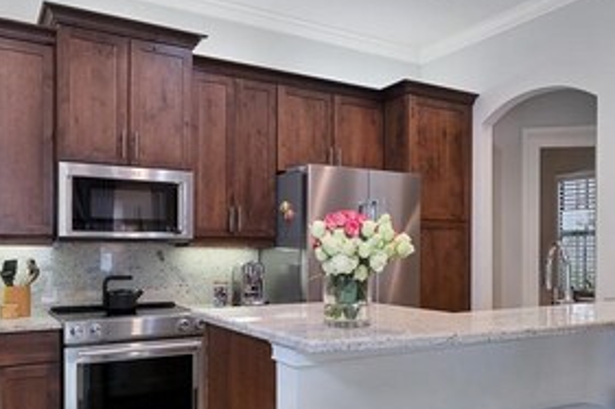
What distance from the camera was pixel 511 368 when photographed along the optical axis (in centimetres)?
204

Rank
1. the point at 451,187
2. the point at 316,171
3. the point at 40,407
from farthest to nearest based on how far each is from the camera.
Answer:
the point at 451,187 > the point at 316,171 > the point at 40,407

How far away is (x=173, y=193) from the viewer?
12.2ft

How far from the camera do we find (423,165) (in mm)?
4535

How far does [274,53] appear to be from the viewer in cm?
470

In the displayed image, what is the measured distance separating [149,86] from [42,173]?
2.65 feet

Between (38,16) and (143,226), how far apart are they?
4.75ft

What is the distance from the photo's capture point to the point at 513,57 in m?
4.45

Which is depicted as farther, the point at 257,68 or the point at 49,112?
the point at 257,68

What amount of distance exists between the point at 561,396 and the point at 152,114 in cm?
277

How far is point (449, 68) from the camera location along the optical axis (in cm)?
508

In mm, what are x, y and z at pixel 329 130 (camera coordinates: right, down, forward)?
(181, -538, 4476)

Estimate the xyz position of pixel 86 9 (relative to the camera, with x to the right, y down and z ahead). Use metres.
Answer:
(-1.32, -1.15, 3.75)

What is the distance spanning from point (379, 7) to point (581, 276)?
342 cm

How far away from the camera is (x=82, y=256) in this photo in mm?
3810

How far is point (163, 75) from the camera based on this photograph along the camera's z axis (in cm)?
373

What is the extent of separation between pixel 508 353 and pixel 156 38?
279 cm

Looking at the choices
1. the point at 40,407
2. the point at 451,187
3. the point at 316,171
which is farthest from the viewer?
the point at 451,187

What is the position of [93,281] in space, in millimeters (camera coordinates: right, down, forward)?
(-1371, 514, 3826)

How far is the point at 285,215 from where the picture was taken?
4.08 metres

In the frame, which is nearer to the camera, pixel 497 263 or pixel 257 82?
pixel 257 82

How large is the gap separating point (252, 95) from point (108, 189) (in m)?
1.24
